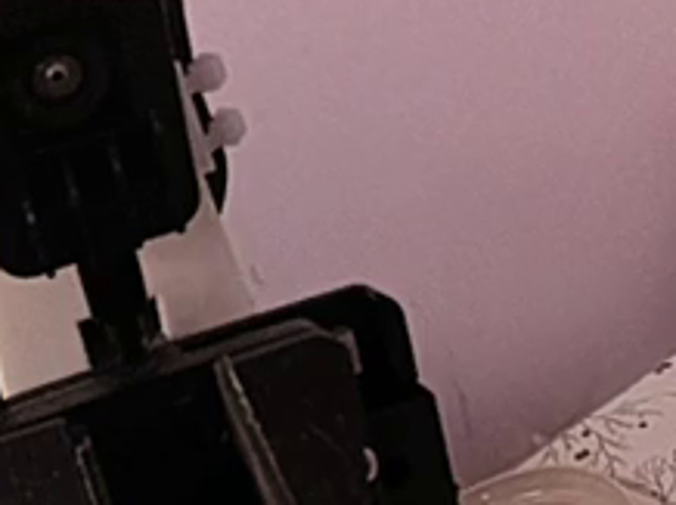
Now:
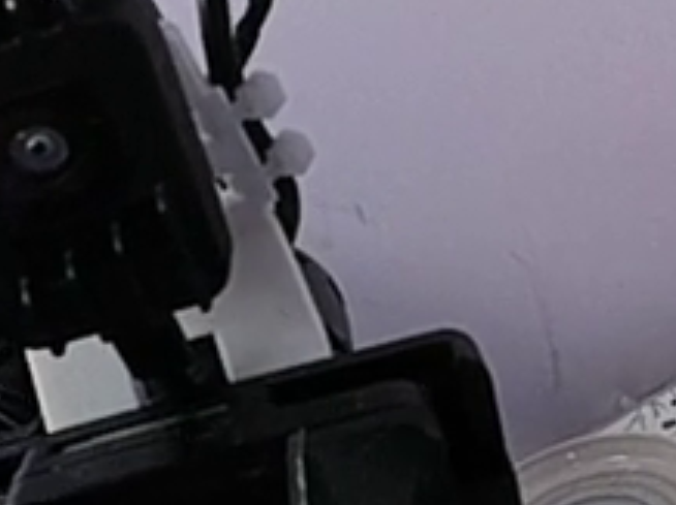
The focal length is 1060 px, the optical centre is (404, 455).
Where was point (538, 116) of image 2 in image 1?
[423, 162]
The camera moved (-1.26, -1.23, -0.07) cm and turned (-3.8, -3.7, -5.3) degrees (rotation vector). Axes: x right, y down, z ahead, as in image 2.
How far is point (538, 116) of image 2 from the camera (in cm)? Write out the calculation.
Match in image 1: (423, 162)
Lens distortion: too large to triangulate
Depth ~ 71.2 cm
